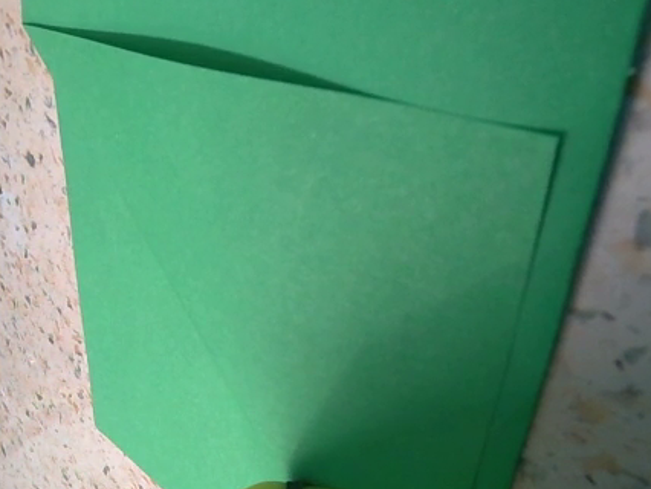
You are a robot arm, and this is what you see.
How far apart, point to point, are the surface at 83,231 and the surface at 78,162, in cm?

approximately 1.4 cm

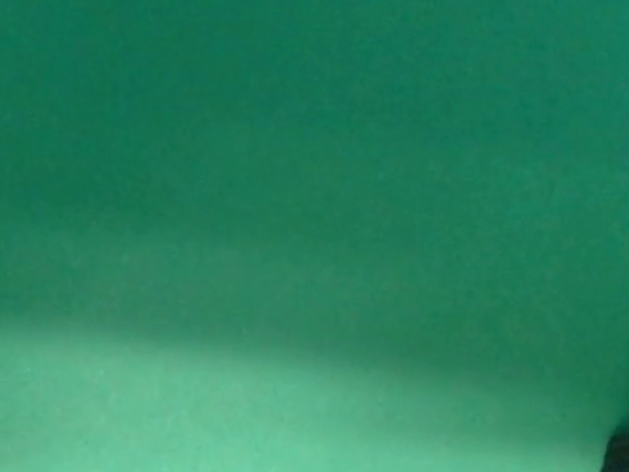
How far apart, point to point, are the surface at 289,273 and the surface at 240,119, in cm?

approximately 1.9 cm

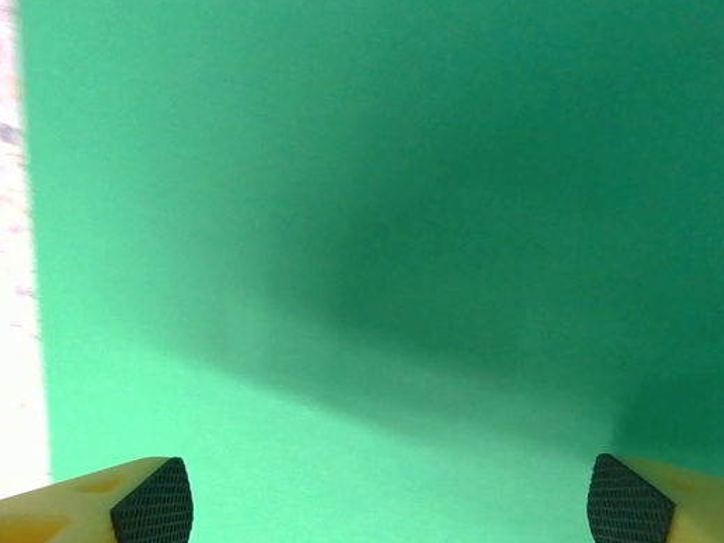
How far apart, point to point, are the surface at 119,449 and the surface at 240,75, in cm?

approximately 9.5 cm

